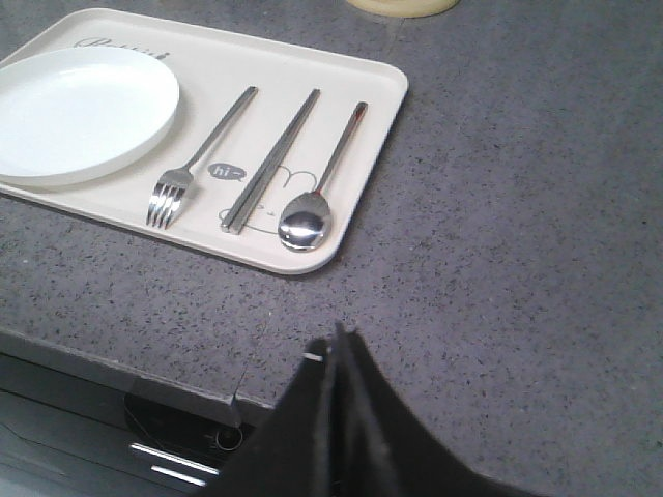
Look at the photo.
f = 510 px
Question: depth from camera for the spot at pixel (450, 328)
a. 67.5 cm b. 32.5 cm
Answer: b

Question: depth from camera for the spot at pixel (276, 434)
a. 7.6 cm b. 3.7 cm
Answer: a

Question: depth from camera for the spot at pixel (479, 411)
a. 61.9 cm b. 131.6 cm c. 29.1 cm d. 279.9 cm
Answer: c

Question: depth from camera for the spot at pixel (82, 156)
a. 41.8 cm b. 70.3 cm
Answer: a

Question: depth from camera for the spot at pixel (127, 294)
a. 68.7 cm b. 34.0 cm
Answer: b

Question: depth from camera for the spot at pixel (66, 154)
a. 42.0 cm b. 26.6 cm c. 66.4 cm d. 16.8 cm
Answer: a

